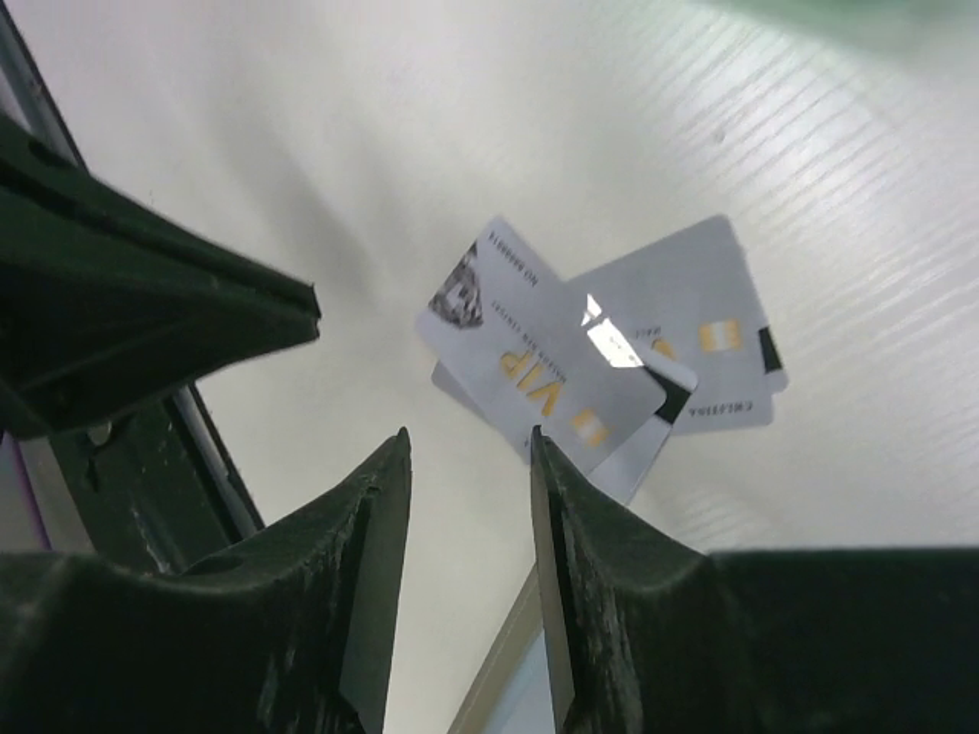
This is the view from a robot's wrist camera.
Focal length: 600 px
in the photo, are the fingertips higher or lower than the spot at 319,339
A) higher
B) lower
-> B)
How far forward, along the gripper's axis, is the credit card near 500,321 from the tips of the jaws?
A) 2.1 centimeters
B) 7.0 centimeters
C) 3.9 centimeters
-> B)
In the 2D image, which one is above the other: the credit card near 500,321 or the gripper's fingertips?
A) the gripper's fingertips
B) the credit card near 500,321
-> B)
